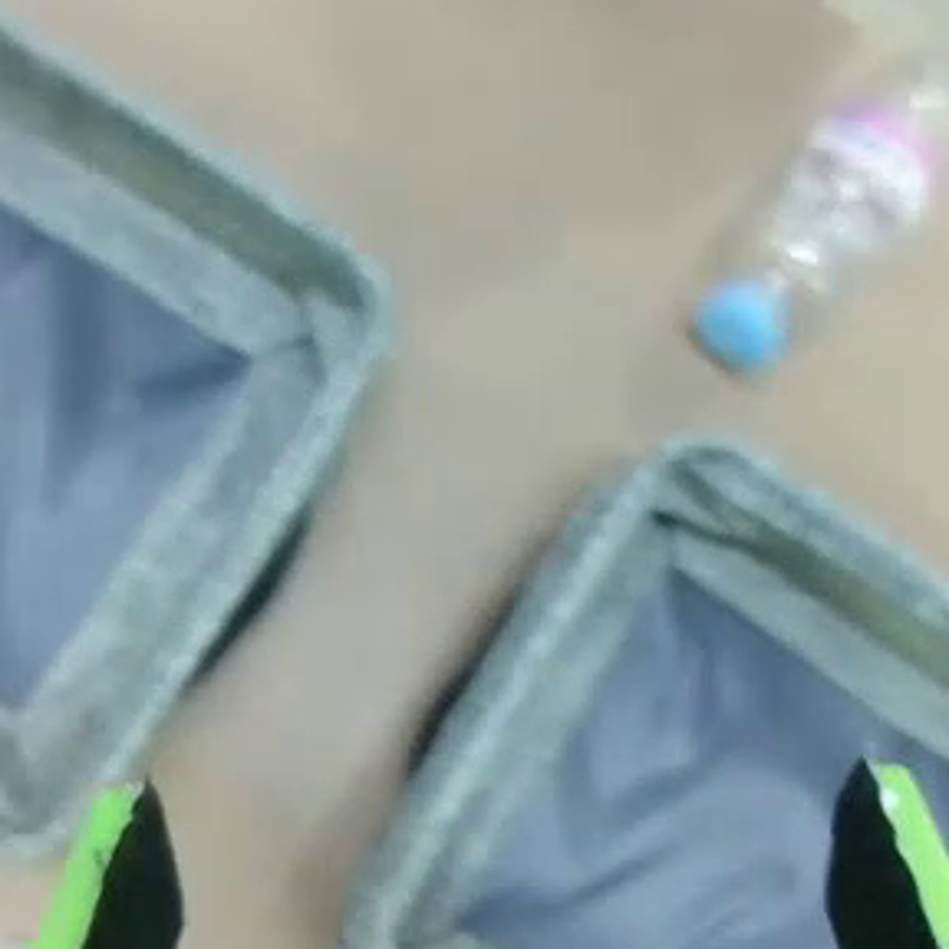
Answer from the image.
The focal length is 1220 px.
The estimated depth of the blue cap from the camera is 44.3 centimetres.
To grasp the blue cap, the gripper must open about 3.5 centimetres.
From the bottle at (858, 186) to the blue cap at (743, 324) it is 8.0 centimetres.
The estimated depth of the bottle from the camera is 45.1 centimetres.
